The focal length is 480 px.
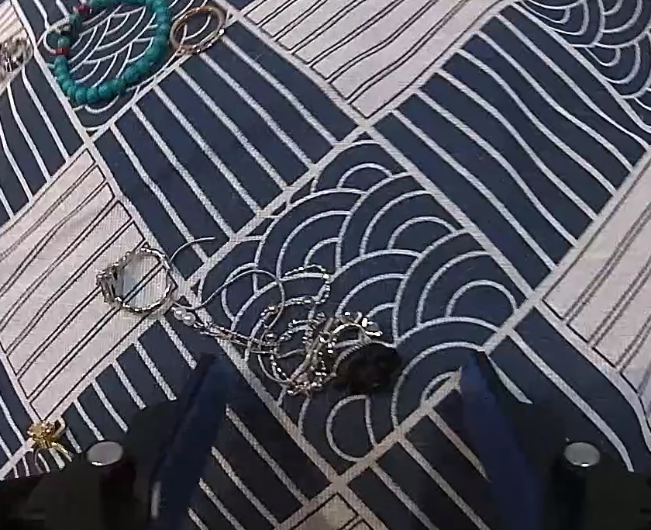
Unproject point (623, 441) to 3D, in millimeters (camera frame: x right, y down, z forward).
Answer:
(85, 52, 112)

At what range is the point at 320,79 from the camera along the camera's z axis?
153 mm

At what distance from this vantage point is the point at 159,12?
0.167 m

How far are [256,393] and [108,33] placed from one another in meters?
0.161

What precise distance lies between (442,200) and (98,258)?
11.4cm

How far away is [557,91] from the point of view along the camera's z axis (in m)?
0.138

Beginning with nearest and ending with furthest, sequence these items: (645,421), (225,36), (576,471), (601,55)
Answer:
(576,471) < (645,421) < (601,55) < (225,36)

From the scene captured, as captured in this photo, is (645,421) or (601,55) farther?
(601,55)

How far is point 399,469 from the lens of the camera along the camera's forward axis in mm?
122

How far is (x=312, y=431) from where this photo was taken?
0.421 ft

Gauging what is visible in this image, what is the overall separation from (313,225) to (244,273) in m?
0.025

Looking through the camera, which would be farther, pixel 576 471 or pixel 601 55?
pixel 601 55

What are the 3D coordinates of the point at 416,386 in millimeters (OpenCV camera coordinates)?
(25, 34, 127)

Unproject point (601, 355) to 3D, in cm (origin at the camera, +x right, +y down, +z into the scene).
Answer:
(7.8, 2.7, 11.8)

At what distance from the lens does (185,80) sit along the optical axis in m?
0.162

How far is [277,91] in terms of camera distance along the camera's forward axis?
0.506 feet

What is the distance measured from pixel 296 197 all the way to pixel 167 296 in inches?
1.98

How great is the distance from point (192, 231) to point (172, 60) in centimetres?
7.2

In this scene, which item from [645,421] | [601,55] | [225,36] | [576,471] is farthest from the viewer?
[225,36]

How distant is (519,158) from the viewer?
136 millimetres

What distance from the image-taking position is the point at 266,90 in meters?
0.155

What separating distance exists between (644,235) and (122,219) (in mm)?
169
